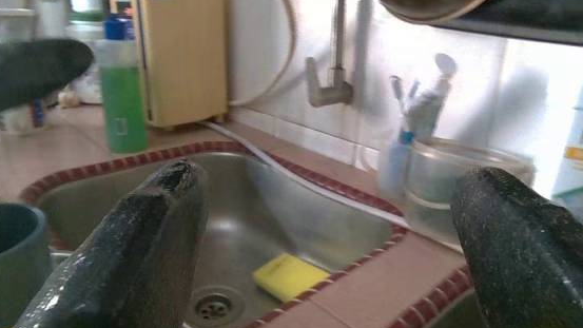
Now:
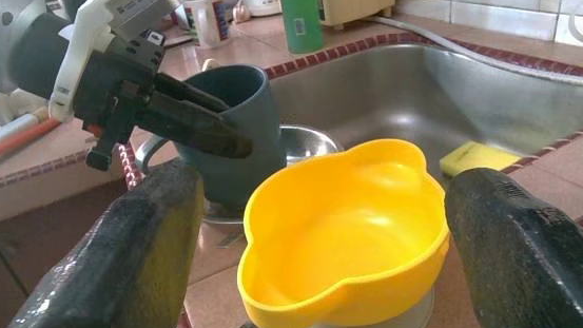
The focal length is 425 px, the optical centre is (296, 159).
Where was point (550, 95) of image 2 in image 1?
[347, 217]
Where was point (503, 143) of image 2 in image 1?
[313, 257]
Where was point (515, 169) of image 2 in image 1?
[293, 305]
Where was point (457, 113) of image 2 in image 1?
[274, 223]
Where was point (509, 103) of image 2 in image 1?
[316, 220]
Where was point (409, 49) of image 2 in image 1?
[233, 157]
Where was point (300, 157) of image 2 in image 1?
hidden
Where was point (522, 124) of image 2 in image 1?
[326, 241]
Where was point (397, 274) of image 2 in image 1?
out of view
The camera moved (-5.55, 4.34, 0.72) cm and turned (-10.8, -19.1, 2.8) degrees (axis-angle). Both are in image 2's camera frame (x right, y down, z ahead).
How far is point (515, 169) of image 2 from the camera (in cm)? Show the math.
Match in image 1: (293, 305)
Lens distortion: small
Without the rotation = (293, 305) rotated by (10.8, 19.1, -2.8) degrees = (442, 221)
Parallax in x = 442 - 515 = -73 px
Pixels from centre = 442 - 296 = 146 px
Depth = (focal length · move right - pixels from centre · move ahead) / parallax = (425 · (-5.55) - 146 · 0.72) / (-73) = (-2358.75 - 105.12) / (-73) = -2463.87 / (-73) = 33.8 cm
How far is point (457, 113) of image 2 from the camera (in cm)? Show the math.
Match in image 1: (274, 223)
Lens distortion: small
Without the rotation = (274, 223) rotated by (10.8, 19.1, -2.8) degrees = (420, 140)
Parallax in x = 420 - 457 = -37 px
Pixels from centre = 420 - 296 = 124 px
Depth = (focal length · move right - pixels from centre · move ahead) / parallax = (425 · (-5.55) - 124 · 0.72) / (-37) = (-2358.75 - 89.28) / (-37) = -2448.03 / (-37) = 66.2 cm
